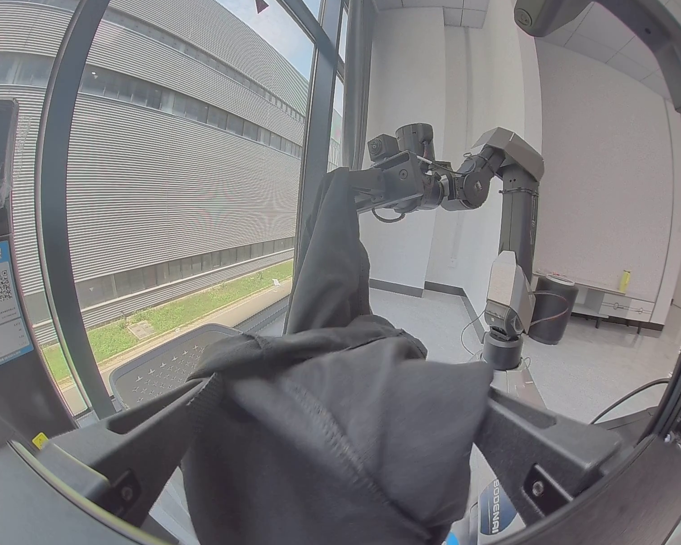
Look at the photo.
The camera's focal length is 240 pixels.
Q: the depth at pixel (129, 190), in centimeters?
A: 53.7
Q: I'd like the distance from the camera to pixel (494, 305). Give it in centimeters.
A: 42.0
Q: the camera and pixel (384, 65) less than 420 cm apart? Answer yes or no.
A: Yes.
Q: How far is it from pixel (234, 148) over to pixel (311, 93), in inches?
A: 30.3
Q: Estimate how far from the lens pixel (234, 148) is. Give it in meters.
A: 0.903
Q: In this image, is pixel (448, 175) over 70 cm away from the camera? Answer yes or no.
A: No.
